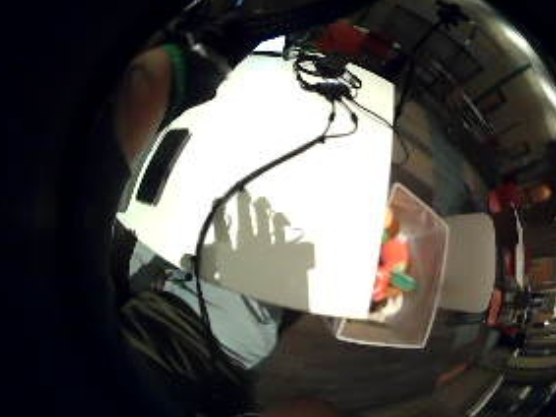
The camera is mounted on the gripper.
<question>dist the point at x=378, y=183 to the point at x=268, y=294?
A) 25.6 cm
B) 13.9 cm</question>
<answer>A</answer>
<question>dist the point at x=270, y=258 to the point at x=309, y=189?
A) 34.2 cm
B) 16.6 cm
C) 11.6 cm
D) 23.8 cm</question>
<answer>C</answer>
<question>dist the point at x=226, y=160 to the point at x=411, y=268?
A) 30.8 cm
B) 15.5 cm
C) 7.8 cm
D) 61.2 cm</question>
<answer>D</answer>
